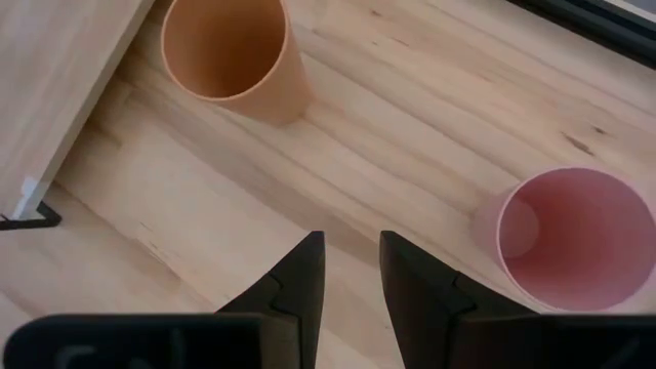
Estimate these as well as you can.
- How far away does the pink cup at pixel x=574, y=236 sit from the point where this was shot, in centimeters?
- 23.7 centimeters or so.
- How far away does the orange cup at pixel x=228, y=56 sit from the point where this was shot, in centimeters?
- 26.5 centimeters or so.
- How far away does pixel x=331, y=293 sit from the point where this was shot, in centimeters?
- 31.0 centimeters or so.
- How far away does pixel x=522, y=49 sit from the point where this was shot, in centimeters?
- 29.5 centimeters or so.
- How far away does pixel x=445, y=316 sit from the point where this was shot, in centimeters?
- 6.3 centimeters or so.
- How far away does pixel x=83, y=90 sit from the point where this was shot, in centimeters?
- 31.6 centimeters or so.
